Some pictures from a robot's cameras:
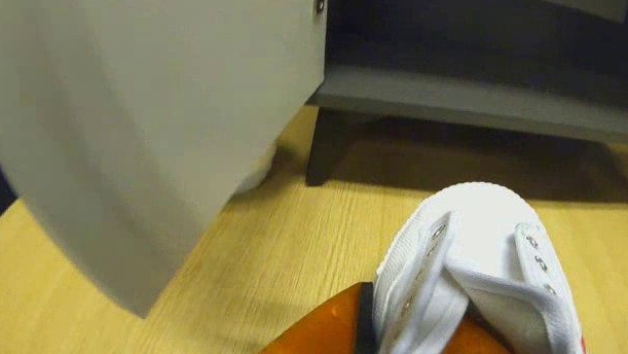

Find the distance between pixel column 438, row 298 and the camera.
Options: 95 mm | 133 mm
95 mm
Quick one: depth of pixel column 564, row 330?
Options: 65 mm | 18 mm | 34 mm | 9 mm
65 mm
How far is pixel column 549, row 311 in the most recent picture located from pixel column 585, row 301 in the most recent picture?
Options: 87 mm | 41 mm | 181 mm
181 mm
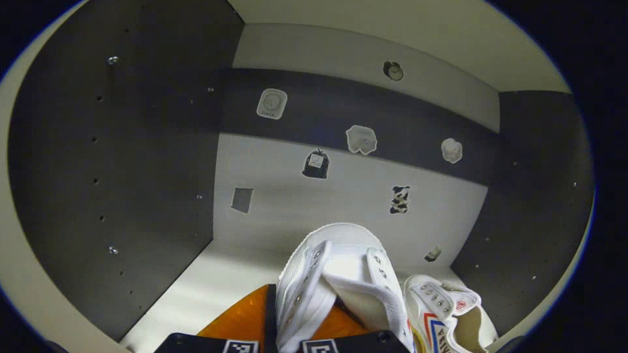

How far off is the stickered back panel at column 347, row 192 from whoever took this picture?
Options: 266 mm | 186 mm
266 mm
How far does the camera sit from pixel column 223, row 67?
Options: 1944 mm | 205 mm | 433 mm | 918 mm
205 mm
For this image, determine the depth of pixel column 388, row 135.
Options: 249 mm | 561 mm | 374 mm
249 mm
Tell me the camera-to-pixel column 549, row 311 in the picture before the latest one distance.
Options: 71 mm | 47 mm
71 mm
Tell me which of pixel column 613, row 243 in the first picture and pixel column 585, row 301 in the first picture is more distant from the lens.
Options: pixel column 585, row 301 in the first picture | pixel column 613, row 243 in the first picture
pixel column 613, row 243 in the first picture
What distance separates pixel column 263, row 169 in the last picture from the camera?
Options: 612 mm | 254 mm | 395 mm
254 mm
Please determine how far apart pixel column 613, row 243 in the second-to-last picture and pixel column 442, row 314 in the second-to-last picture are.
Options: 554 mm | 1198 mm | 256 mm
256 mm
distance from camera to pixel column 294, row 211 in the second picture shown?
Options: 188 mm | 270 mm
270 mm
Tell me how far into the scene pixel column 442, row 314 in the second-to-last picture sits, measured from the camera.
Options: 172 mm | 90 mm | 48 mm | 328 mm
90 mm
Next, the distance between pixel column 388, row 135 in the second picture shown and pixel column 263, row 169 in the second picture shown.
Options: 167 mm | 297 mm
167 mm
